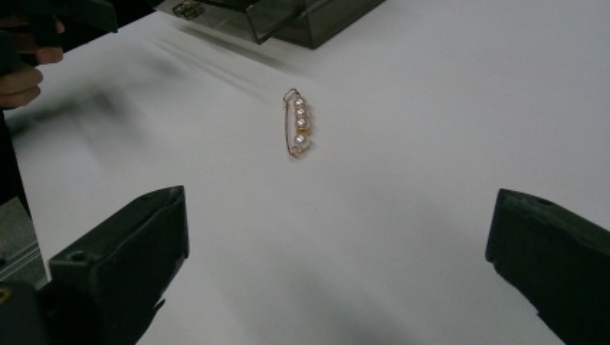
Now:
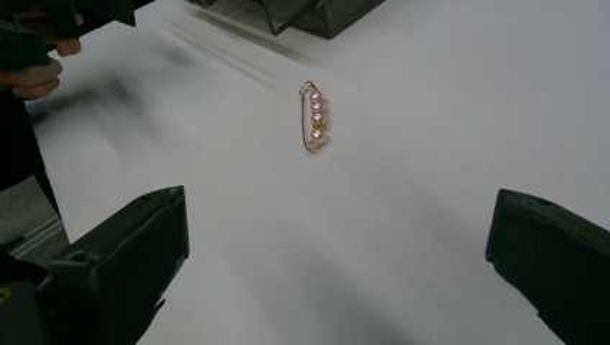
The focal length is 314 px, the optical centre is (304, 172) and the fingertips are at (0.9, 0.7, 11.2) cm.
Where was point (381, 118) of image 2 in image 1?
[366, 122]
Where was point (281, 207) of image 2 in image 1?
[264, 213]
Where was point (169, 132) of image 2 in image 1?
[151, 142]
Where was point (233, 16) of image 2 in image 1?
[218, 28]
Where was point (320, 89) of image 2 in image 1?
[304, 96]
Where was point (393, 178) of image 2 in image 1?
[380, 182]
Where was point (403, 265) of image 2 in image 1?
[394, 269]
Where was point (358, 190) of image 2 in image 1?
[344, 194]
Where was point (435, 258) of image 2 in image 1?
[428, 261]
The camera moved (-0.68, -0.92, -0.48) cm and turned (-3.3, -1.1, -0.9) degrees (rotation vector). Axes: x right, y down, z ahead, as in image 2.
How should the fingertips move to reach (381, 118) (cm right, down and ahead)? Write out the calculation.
Match in image 1: (366, 122)
Lens distortion: small
Corrected for the turn = (366, 122) rotated by (3.3, 1.1, 0.9) degrees = (374, 104)
Disparity in y = 104 - 118 = -14 px
Pixels from centre = 104 - 172 = -68 px
Depth = (focal length * move down - pixels from centre * move ahead) / disparity = (314 * (-0.92) - (-68) * (-0.48)) / (-14) = (-288.88 - 32.64) / (-14) = -321.52 / (-14) = 23.0 cm
Right of the camera = (x - centre x) * depth / focal length = (381 - 304) * 23.0 / 314 = 5.6 cm
Down from the camera = (y - centre y) * depth / focal length = (118 - 172) * 23.0 / 314 = -4.0 cm
From the fingertips = (right, down, depth) - fingertips = (5.6, -4.0, 23.0) - (0.9, 0.7, 11.2) = (4.7, -4.7, 11.8) cm
Between the fingers? no
